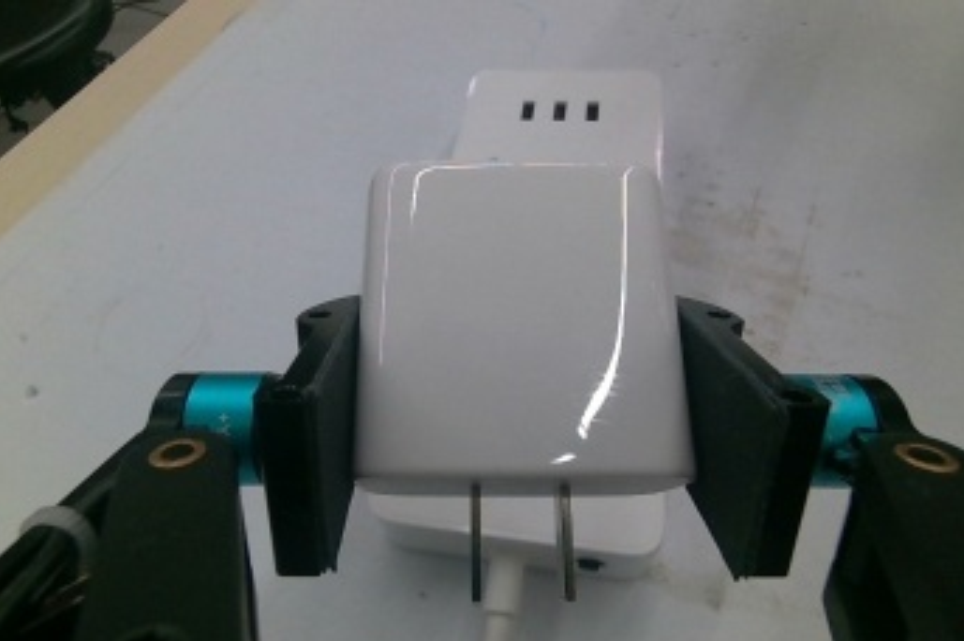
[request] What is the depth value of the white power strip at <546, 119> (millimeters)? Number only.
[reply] 265
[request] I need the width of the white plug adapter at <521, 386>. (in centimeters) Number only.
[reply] 4.8
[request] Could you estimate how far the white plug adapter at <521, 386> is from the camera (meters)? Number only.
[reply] 0.090
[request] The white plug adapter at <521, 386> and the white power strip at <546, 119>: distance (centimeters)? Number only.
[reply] 20.5
